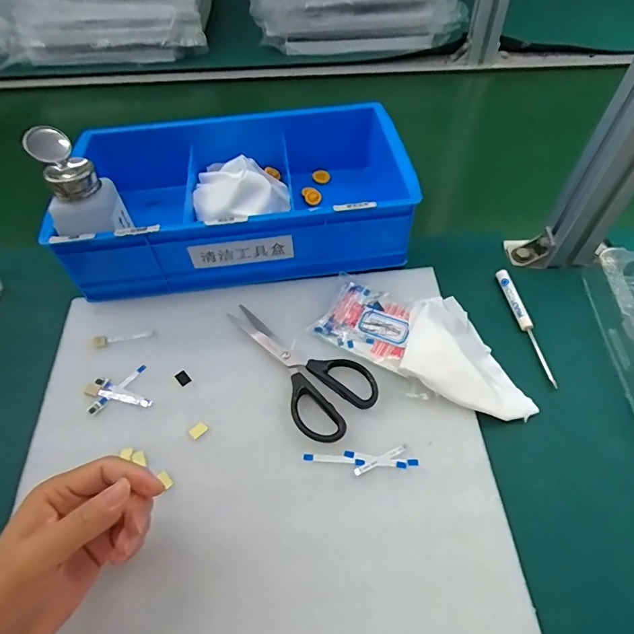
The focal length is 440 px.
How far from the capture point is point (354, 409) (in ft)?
1.220

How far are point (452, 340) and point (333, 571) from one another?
0.209 m

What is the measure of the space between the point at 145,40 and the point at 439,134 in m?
0.542

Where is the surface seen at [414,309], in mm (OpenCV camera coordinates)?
(92, -7, 414)

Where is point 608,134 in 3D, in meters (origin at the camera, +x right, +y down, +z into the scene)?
(0.239, -0.150, 0.361)

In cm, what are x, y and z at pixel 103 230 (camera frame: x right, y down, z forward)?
(-19.6, -7.9, 40.3)

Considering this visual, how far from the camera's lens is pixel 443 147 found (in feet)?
2.654

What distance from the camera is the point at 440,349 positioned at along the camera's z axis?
0.381m

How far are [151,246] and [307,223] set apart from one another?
0.146 meters

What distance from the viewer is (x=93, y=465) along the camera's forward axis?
290 mm

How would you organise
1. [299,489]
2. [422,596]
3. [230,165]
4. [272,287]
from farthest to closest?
[230,165]
[272,287]
[299,489]
[422,596]

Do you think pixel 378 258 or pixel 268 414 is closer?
pixel 268 414

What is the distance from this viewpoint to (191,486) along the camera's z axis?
13.83 inches

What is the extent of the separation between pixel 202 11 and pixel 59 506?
782mm

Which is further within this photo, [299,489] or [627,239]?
[627,239]

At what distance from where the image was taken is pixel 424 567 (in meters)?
0.312

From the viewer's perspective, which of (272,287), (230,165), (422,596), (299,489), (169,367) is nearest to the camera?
(422,596)

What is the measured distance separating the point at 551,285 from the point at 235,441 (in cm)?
35.0

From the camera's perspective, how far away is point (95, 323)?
0.438 meters

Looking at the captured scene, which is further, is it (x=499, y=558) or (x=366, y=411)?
(x=366, y=411)

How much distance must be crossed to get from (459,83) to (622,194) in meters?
0.464

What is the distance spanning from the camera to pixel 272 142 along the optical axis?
53.2 cm

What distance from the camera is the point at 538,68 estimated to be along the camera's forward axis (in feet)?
2.384
